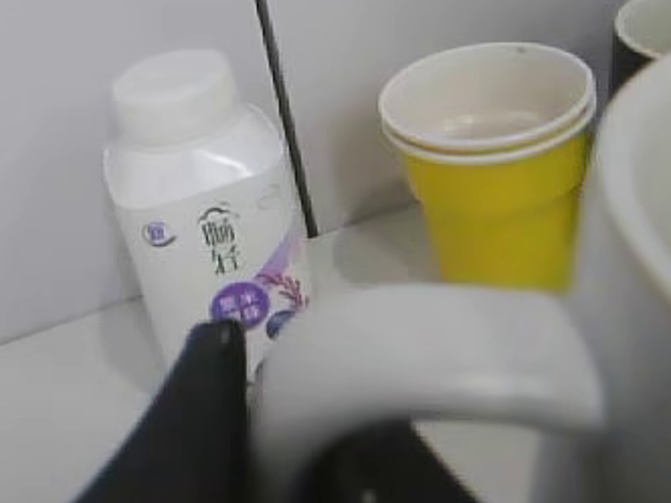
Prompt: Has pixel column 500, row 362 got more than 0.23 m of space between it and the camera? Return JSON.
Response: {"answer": false}

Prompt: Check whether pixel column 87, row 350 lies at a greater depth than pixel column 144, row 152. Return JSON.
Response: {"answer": true}

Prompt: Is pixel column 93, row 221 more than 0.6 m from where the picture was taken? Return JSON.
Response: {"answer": false}

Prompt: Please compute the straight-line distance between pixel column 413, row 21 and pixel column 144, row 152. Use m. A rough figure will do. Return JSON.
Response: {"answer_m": 0.15}

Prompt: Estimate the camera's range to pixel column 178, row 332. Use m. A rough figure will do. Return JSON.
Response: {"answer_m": 0.33}

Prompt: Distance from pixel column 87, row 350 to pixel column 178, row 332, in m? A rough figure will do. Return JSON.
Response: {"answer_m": 0.09}

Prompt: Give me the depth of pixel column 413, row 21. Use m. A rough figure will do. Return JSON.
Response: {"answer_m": 0.41}

